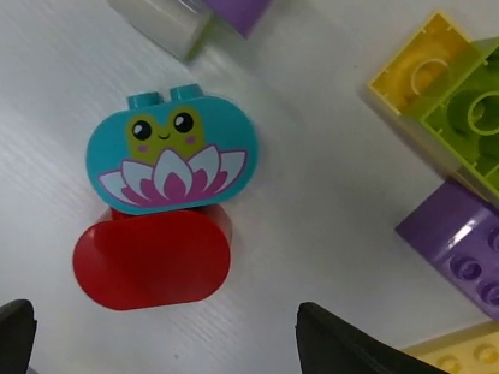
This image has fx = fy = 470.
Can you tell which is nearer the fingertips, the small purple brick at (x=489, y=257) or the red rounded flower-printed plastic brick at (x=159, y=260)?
the red rounded flower-printed plastic brick

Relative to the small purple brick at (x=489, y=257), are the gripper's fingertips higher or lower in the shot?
lower

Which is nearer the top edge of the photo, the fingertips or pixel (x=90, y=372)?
the fingertips

